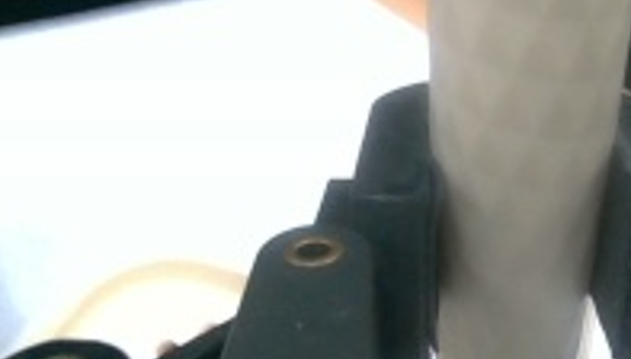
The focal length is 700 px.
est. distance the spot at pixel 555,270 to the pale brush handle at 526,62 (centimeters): 3
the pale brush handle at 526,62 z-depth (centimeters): 7
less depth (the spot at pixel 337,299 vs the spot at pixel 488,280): spot at pixel 337,299
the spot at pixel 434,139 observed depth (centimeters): 9
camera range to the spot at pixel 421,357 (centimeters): 8
